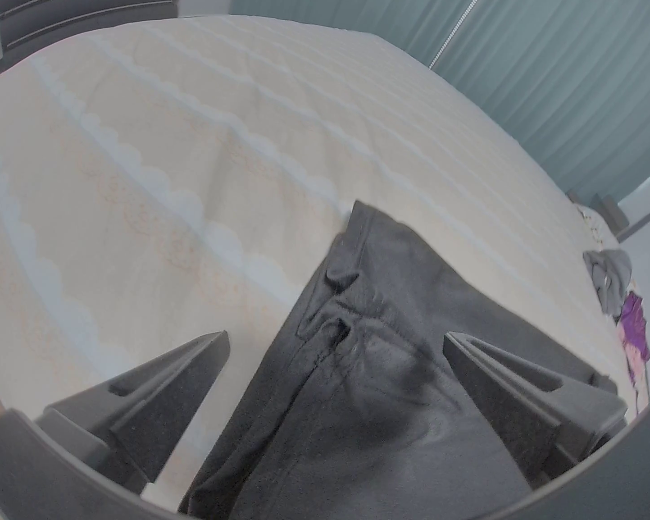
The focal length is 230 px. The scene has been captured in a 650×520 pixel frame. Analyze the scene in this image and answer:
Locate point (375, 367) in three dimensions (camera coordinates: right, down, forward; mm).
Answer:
(23, 52, 107)

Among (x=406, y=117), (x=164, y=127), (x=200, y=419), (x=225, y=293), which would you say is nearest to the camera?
(x=200, y=419)

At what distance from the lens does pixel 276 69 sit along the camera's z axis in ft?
0.724

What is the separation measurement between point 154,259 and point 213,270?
29mm

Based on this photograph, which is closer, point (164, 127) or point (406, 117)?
point (164, 127)

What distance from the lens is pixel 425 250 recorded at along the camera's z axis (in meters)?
0.147

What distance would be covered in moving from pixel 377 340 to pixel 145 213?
0.134 metres

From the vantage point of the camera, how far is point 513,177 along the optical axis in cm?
41.5

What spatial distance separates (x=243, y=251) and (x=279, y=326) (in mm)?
42

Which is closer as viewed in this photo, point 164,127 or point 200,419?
point 200,419

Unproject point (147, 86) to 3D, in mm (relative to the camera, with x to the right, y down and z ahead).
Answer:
(-154, -139, 135)

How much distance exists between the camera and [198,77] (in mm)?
163

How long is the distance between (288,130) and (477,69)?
1.529m

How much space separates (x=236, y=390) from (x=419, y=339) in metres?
0.094

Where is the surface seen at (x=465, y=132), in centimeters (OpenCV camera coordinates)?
(30.6, -27.0, 40.6)

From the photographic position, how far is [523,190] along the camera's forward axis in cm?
40.3

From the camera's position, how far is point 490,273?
0.649 ft

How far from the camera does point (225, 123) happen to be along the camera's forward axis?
15.0 cm

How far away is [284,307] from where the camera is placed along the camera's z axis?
11.5 cm

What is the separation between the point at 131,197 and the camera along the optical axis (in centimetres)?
10.2

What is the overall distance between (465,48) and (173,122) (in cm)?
158.5

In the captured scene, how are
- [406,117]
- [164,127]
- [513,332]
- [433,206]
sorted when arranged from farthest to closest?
[406,117] → [433,206] → [513,332] → [164,127]

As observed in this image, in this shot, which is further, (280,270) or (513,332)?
(513,332)
